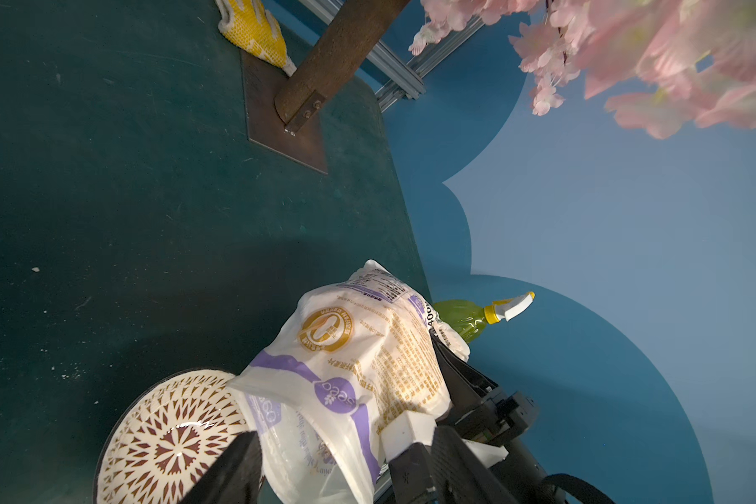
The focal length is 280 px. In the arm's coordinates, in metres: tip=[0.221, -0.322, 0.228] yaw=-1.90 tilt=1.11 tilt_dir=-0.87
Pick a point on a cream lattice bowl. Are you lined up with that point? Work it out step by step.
Cream lattice bowl: pixel (183, 422)
Spot straight below the gripper: (166, 416)
Error right in the image ≈ 0.016 m
Error up in the image ≈ -0.005 m
Image right, in the arm's axes = (cos(yaw), sin(yaw)) = (cos(-1.90), sin(-1.90)) = (-0.323, -0.946)
Image up, in the arm's axes = (-sin(yaw), cos(yaw)) = (0.946, -0.323)
Move = error right × image right + error up × image up = 0.016 × (-0.323, -0.946) + (-0.005) × (0.946, -0.323) = (-0.010, -0.014) m
Target = tip + move = (0.221, -0.322) + (-0.010, -0.014) = (0.211, -0.336) m
Distance to move = √((-0.010)² + (-0.014)²) = 0.017 m
Lined up (within 0.02 m)? 0.017 < 0.02, so yes
